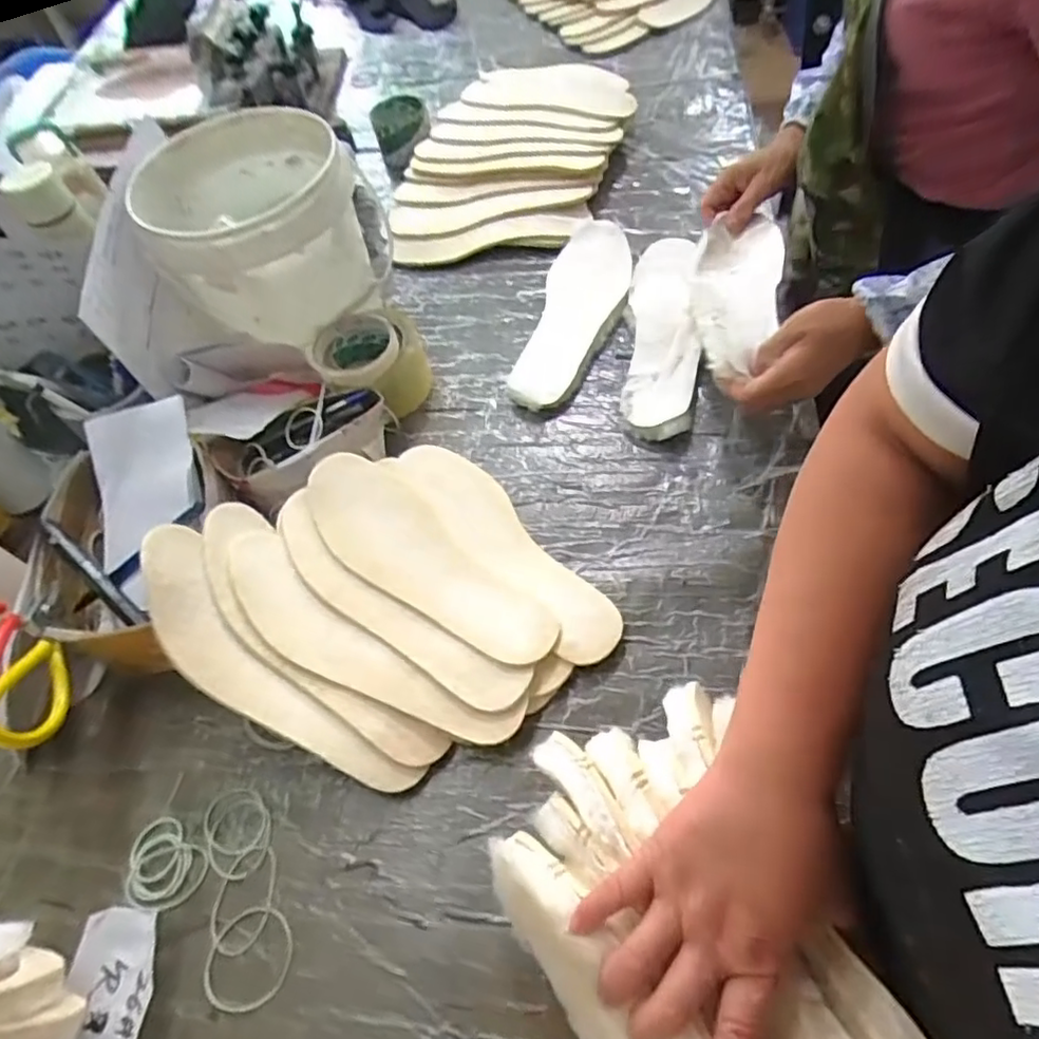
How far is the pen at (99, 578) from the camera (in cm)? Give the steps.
Edges: (39, 519), (140, 625)
Physical size across the line of sight: about 11.9 cm
Size in pixels = sqrt((140 - 39)^2 + (625 - 519)^2) = 146 px
Focal length: about 670 px
Distance from the camera = focal length * physical size / size in pixels = 670 * 11.9 / 146 = 54.6 cm
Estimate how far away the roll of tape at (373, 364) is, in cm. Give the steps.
Edges: (308, 361), (429, 362)
Physical size across the line of sight: about 12.6 cm
Size in pixels = sqrt((429 - 308)^2 + (362 - 361)^2) = 121 px
Distance from the camera = focal length * physical size / size in pixels = 670 * 12.6 / 121 = 69.8 cm
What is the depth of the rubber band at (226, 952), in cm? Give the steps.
Edges: (248, 908), (248, 1014)
Physical size across the line of sight: about 7.1 cm
Size in pixels = 1014 - 908 = 106 px
Distance from the camera = focal length * physical size / size in pixels = 670 * 7.1 / 106 = 44.9 cm
